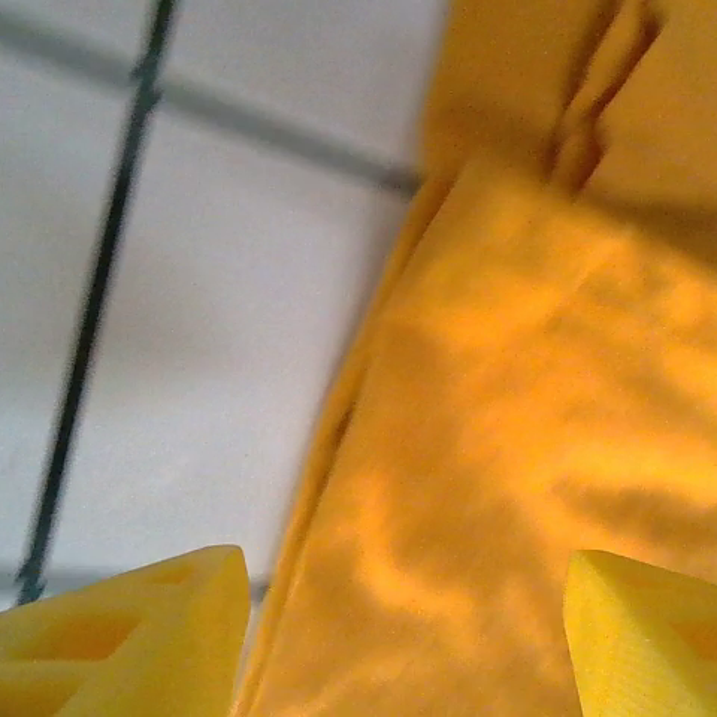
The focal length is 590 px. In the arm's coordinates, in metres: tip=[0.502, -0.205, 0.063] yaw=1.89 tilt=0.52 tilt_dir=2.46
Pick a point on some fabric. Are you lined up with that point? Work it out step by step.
Fabric: pixel (580, 374)
Going straight down, the gripper lands at: (314, 475)
Error right in the picture ≈ 0.070 m
Error up in the picture ≈ 0.019 m
Picture right, in the arm's axes = (cos(yaw), sin(yaw)) = (cos(1.89), sin(1.89)) = (-0.314, 0.949)
Picture up, in the arm's axes = (-sin(yaw), cos(yaw)) = (-0.949, -0.314)
Move = error right · picture right + error up · picture up = 0.070 · (-0.314, 0.949) + 0.019 · (-0.949, -0.314) = (-0.040, 0.060) m
New position = tip + move = (0.502, -0.205) + (-0.040, 0.060) = (0.462, -0.145) m
Distance to move = √((-0.040)² + 0.060²) = 0.072 m
Lined up (within 0.02 m)? 0.072 ≥ 0.02, so no
